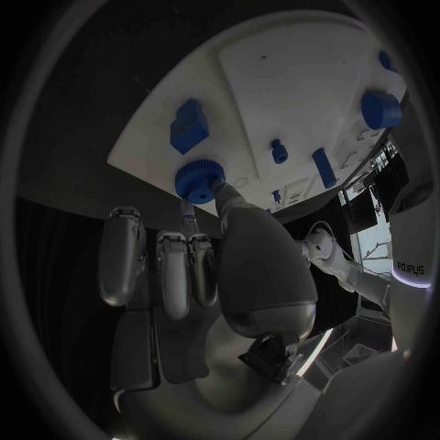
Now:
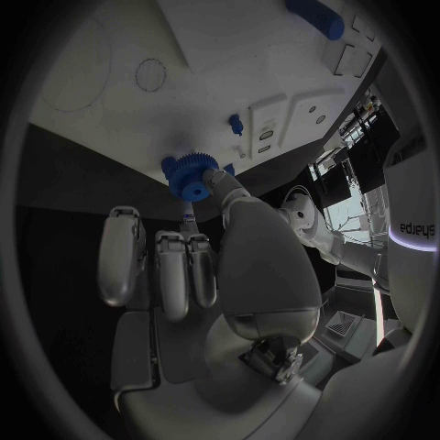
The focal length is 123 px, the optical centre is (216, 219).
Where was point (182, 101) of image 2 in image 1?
[251, 189]
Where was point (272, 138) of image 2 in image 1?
[299, 196]
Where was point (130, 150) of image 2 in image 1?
[214, 206]
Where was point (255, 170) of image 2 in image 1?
[285, 209]
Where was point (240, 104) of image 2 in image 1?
[280, 186]
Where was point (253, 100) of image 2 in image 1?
[288, 183]
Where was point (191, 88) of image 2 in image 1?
[257, 185]
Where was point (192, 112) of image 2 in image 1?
[254, 192]
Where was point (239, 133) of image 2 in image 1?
[278, 202]
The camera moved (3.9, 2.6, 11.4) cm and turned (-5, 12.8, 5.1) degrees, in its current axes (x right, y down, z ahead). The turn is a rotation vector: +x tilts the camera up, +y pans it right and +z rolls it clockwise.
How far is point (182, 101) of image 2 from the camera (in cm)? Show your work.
In image 1: (251, 189)
Lens distortion: too large to triangulate
Depth ≈ 9.1 cm
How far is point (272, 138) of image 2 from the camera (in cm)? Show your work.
In image 1: (299, 196)
Lens distortion: too large to triangulate
Depth ≈ 18.0 cm
